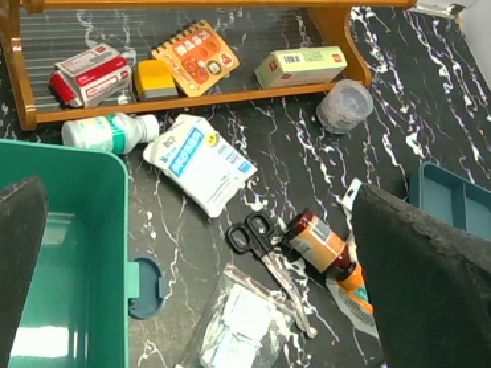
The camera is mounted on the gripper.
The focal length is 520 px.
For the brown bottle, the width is 4.2 cm.
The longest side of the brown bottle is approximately 8.7 cm.
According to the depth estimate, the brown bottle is 56.7 cm from the camera.
